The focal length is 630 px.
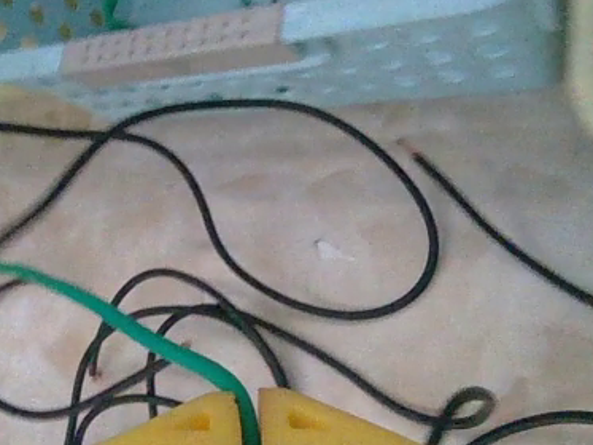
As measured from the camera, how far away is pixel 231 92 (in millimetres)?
227

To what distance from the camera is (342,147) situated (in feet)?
0.767

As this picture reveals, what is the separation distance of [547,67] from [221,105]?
0.125 metres

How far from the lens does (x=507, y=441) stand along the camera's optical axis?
18.8 centimetres

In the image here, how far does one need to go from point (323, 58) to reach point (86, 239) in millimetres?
158

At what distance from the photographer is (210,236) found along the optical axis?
250mm

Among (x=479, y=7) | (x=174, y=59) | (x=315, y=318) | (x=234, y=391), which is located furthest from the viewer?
(x=315, y=318)

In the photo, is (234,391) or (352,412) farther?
(352,412)

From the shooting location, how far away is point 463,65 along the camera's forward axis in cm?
18.5

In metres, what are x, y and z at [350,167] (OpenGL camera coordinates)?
(0.019, 0.020, -0.230)

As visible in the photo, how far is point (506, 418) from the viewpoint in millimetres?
189

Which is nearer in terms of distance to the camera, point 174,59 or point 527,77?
point 174,59

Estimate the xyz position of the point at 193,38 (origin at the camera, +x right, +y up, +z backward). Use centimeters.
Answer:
(-2.8, 5.0, -16.6)

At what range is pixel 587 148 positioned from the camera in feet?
0.641

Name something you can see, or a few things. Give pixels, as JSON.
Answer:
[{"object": "green cable", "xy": [115, 317]}]

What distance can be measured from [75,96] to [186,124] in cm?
4.9

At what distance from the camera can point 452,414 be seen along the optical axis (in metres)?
0.196

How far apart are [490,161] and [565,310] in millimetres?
51
